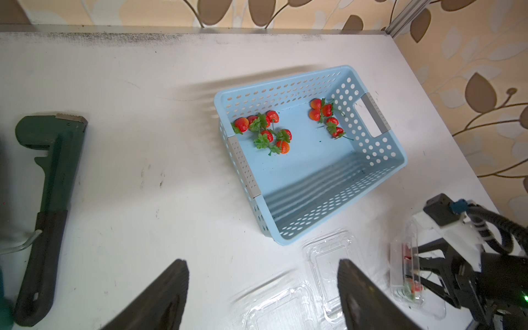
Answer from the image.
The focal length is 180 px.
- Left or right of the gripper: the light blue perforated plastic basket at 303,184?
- Right
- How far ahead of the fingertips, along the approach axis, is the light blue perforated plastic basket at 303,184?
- 8.9 inches
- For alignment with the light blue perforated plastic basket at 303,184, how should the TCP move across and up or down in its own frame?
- Right 3.0 inches, down 3.9 inches
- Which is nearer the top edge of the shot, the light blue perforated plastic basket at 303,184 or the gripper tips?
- The light blue perforated plastic basket at 303,184
